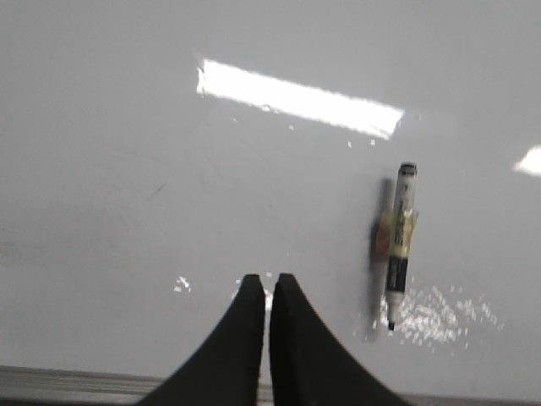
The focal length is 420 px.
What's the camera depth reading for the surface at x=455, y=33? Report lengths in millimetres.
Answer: 423 millimeters.
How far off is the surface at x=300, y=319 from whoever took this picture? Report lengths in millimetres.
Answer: 88 millimeters.
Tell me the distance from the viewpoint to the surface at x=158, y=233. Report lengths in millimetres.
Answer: 308 millimeters.
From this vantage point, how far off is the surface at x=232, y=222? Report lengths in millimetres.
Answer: 324 millimeters.
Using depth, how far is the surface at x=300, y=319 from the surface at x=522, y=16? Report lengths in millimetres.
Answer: 501 millimeters.
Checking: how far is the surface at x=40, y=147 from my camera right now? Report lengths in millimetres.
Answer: 294 millimeters.
